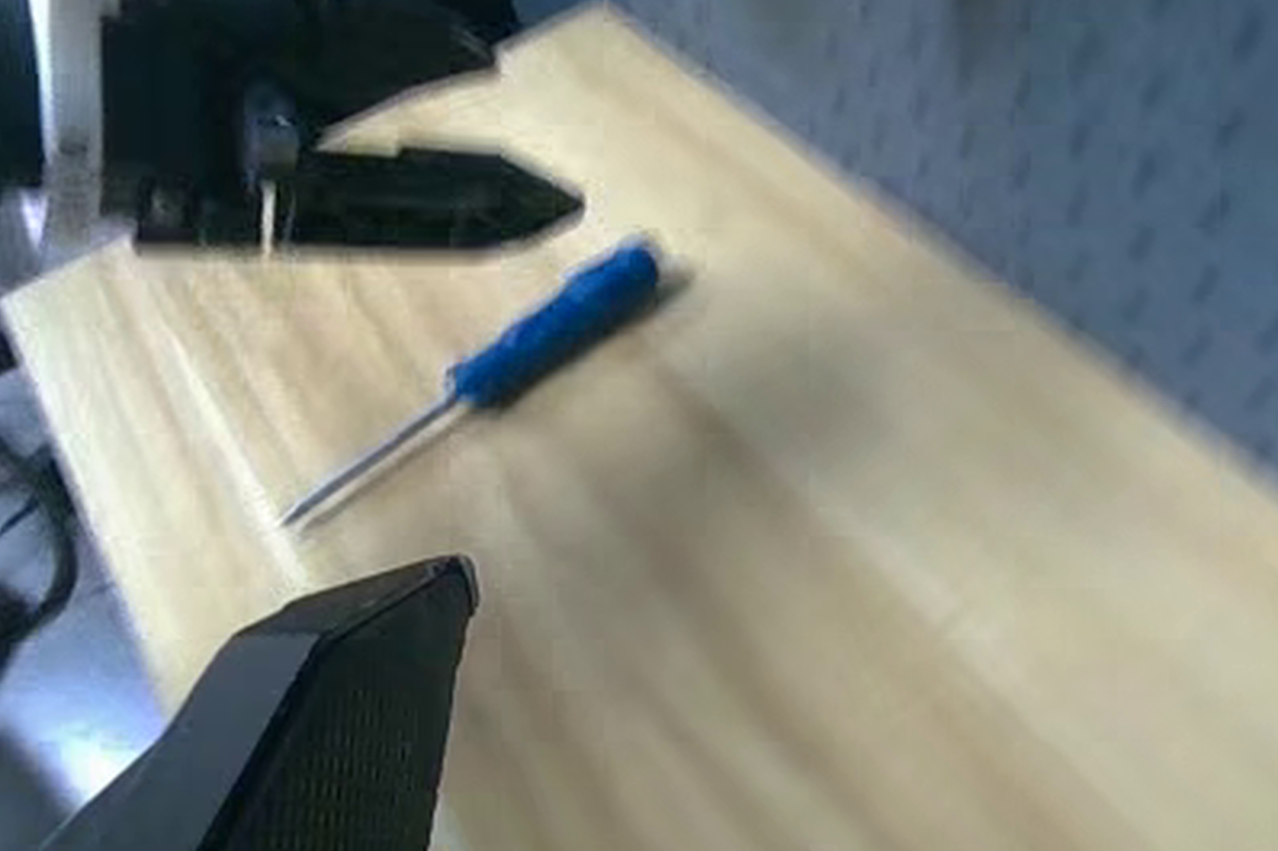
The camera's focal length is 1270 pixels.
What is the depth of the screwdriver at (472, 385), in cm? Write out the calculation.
Physical size ~ 14.9 cm
Endpoints: (285, 515), (655, 260)
Apparent size = sqrt((655 - 285)**2 + (515 - 260)**2) = 449 px
Distance from the camera = focal length * physical size / apparent size = 1270 * 14.9 / 449 = 42.1 cm
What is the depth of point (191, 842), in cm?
6.4
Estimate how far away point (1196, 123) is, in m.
0.298
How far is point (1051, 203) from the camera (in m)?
0.368
